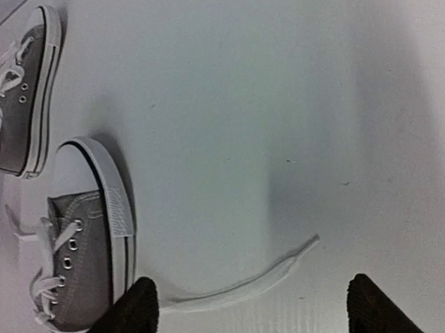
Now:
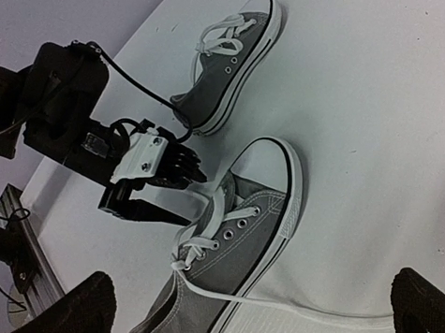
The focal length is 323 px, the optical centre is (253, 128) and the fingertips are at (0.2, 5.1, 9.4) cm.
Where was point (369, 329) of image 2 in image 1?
[259, 294]
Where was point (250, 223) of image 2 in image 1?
[79, 239]
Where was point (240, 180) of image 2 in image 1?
[57, 200]
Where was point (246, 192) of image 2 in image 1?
[64, 209]
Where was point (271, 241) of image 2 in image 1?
[110, 248]
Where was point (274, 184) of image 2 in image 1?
[83, 187]
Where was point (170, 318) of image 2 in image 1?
out of view
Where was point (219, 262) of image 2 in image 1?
[74, 295]
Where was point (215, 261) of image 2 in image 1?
[70, 297]
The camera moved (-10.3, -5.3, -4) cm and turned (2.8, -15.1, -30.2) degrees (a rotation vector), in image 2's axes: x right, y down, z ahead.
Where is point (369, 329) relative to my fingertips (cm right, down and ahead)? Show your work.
In image 1: (259, 294)
Lens distortion: too large to triangulate
Depth ≈ 22.7 cm
Right of the camera ≈ 9.9 cm
Down from the camera ≈ 17.2 cm
Offset = (right, down, depth) - fingertips = (9.9, 17.2, 22.7) - (0.2, 5.1, 9.4) = (9.7, 12.1, 13.3) cm
Would the fingertips close on that exact spot? no
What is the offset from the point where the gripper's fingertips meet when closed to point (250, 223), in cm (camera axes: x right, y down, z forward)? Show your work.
In image 1: (79, 239)
Lens distortion: too large to triangulate
Depth ≈ 28.8 cm
Right of the camera = (x - centre x) × depth / focal length = (250 - 253) × 28.8 / 323 = -0.3 cm
Down from the camera = (y - centre y) × depth / focal length = (223 - 128) × 28.8 / 323 = 8.5 cm
Offset = (right, down, depth) - fingertips = (-0.3, 8.5, 28.8) - (0.2, 5.1, 9.4) = (-0.5, 3.4, 19.4) cm
Would the fingertips close on that exact spot? no
